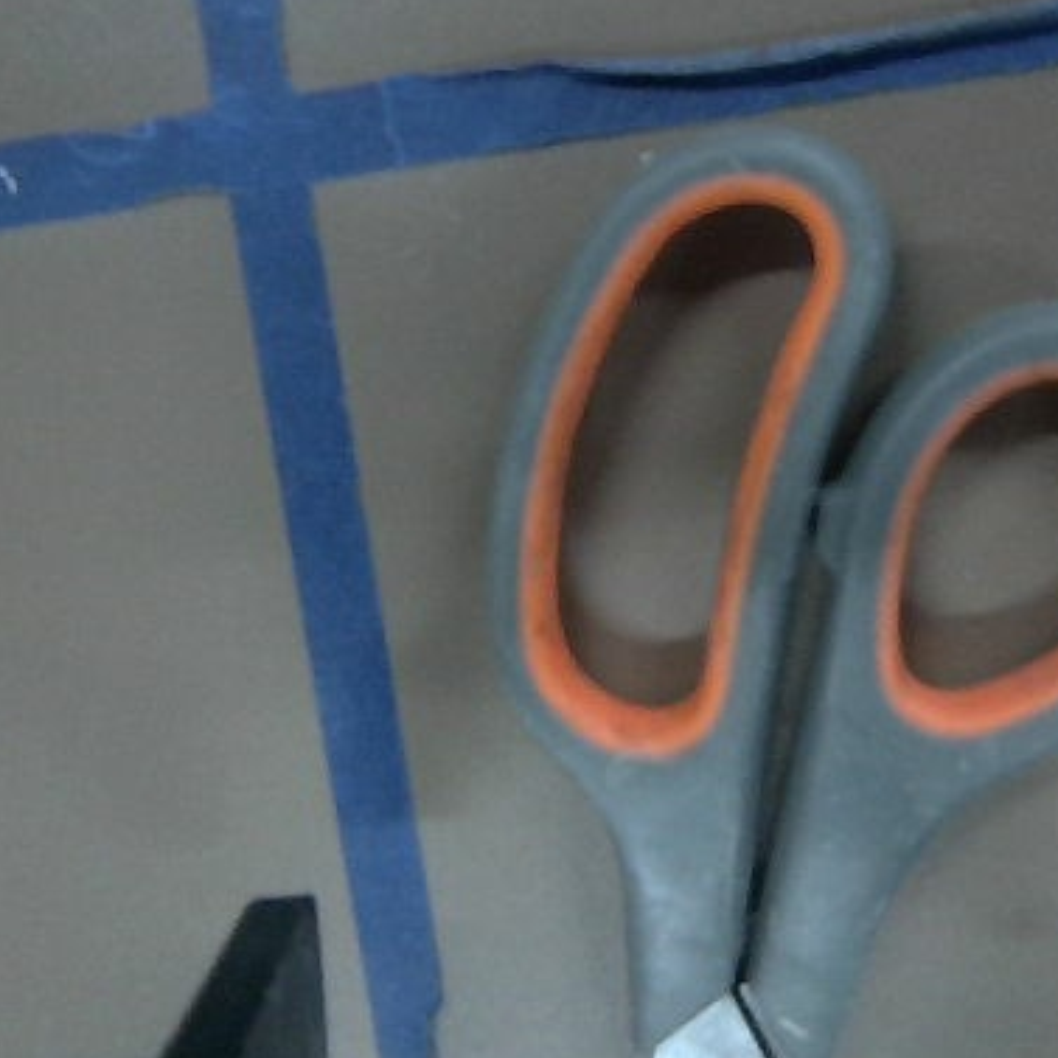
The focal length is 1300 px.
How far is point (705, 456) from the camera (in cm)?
14.9
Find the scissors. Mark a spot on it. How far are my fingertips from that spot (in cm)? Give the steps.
Where the fingertips would meet: pixel (709, 914), depth ≈ 16.0 cm
Scissors: pixel (739, 986), depth ≈ 15.3 cm
Ahead = object depth - fingertip depth = 15.3 - 16.0 = -0.7 cm
Right of the fingertips ≈ 0.3 cm
Down from the fingertips ≈ 0.6 cm
Distance = sqrt(ahead^2 + right^2 + down^2) = sqrt((-0.7)^2 + 0.3^2 + 0.6^2) = 1.0 cm
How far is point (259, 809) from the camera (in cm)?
16.3
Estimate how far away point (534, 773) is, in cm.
15.8
